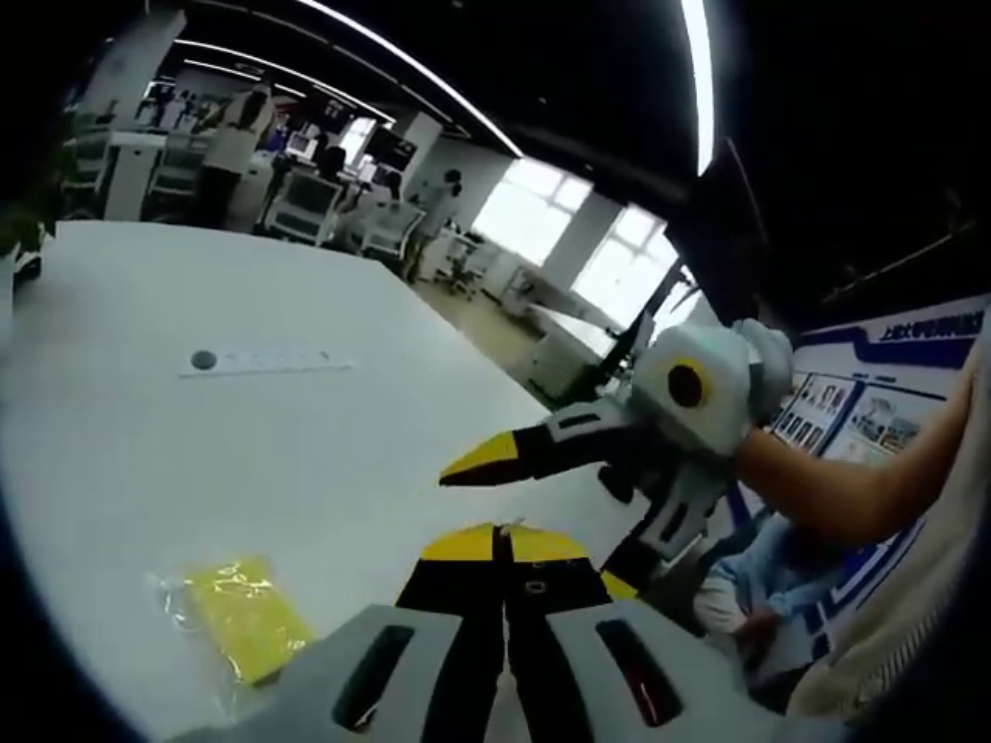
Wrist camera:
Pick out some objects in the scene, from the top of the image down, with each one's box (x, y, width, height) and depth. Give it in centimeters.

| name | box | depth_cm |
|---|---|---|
| computer monitor | [316, 98, 39, 37] | 211.8 |
| computer monitor | [365, 127, 52, 45] | 267.7 |
| computer monitor | [285, 133, 31, 26] | 211.0 |
| office chair | [263, 170, 79, 75] | 189.2 |
| office chair | [359, 201, 67, 59] | 269.3 |
| office chair | [438, 245, 61, 55] | 461.0 |
| white desk | [526, 305, 89, 93] | 299.1 |
| white calibration strip | [180, 348, 175, 30] | 39.3 |

